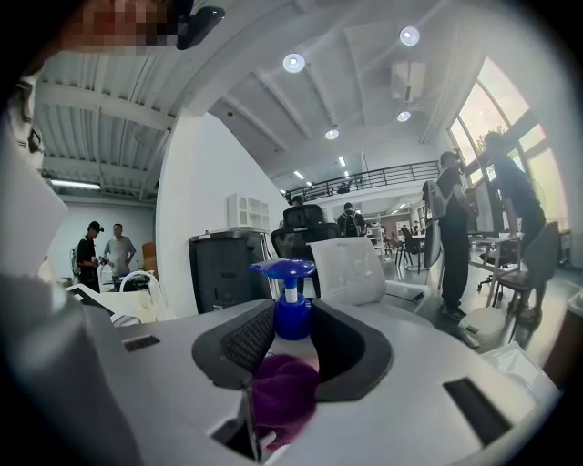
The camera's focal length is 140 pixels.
<question>Which is closer: the spot at pixel (407, 165), the spot at pixel (224, 232)?</question>
<answer>the spot at pixel (224, 232)</answer>
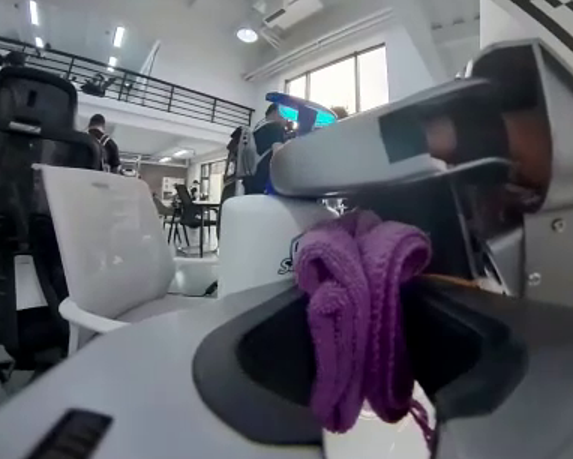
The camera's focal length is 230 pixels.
<question>Which is closer: the spot at pixel (194, 254), the spot at pixel (383, 63)?</question>
<answer>the spot at pixel (194, 254)</answer>
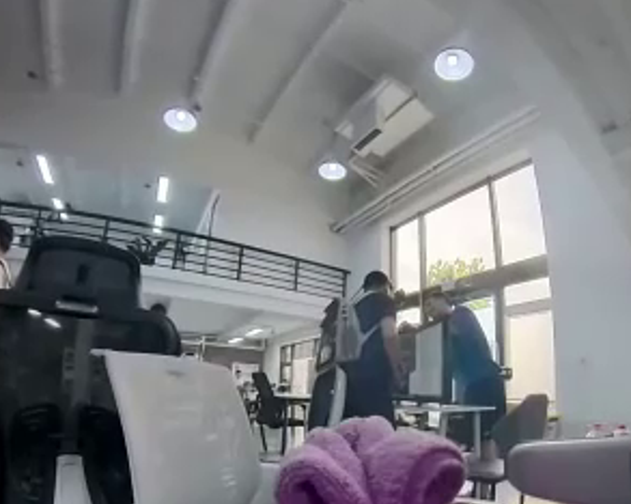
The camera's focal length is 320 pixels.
<question>Which is closer: the spot at pixel (498, 132), the spot at pixel (263, 117)?</question>
<answer>the spot at pixel (498, 132)</answer>
